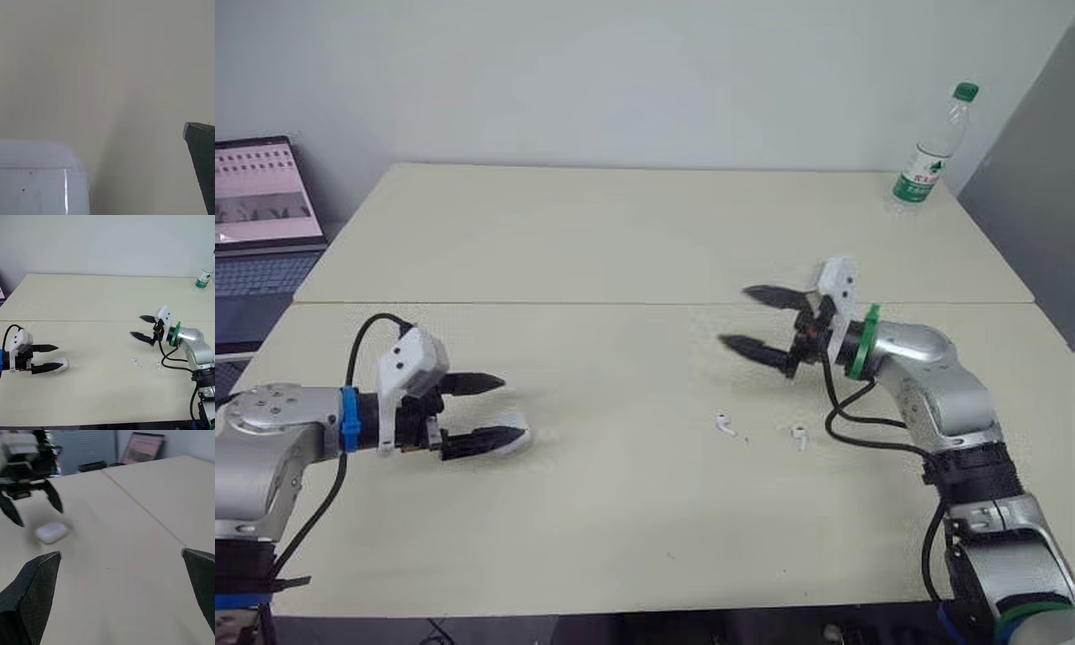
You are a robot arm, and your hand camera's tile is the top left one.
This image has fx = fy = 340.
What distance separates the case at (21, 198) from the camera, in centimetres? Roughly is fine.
14 centimetres
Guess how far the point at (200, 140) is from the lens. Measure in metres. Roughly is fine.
0.10 metres
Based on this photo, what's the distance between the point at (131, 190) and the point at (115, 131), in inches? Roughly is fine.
1 inch
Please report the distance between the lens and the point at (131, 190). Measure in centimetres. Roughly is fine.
15 centimetres
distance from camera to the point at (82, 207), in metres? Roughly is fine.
0.14 metres
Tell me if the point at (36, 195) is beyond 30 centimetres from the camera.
no
